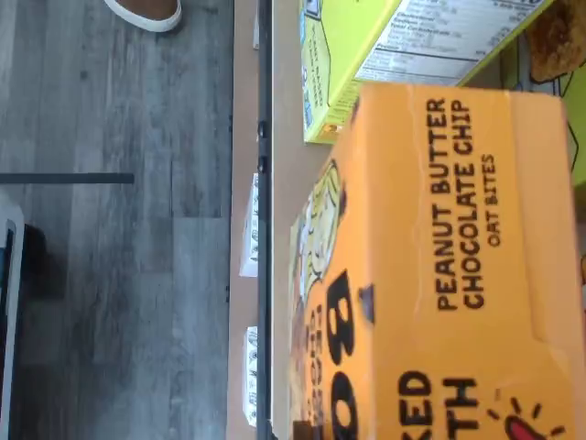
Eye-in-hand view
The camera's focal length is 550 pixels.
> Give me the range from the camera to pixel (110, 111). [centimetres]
About 101.3 cm.
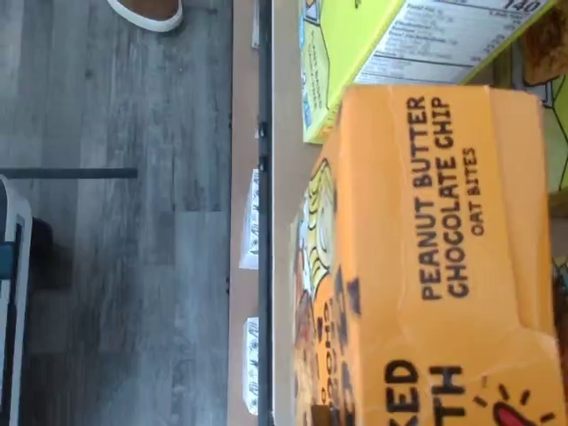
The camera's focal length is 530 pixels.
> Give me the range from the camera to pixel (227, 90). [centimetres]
About 105.6 cm.
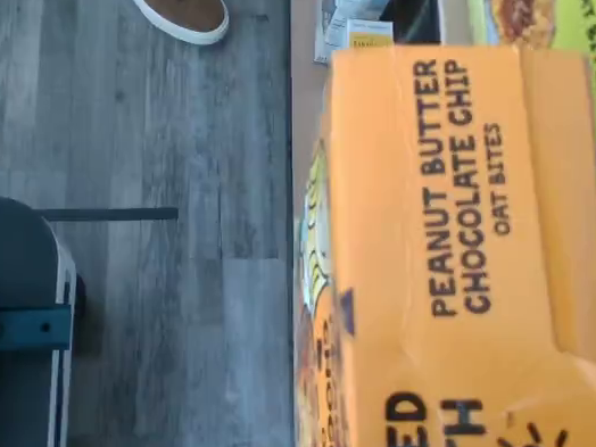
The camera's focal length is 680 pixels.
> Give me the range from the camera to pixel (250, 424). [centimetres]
About 97.6 cm.
